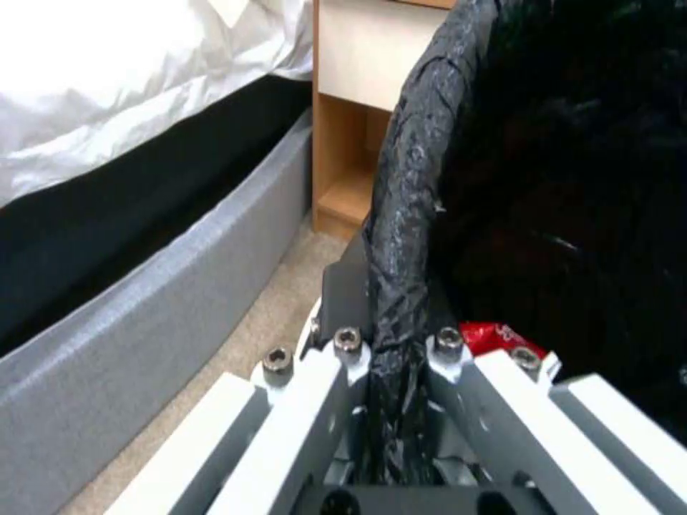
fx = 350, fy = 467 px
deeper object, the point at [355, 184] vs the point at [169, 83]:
The point at [355, 184]
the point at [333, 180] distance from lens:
92.1 centimetres
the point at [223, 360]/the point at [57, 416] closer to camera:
The point at [57, 416]
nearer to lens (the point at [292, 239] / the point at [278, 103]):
The point at [278, 103]
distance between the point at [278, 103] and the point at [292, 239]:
24.6 centimetres
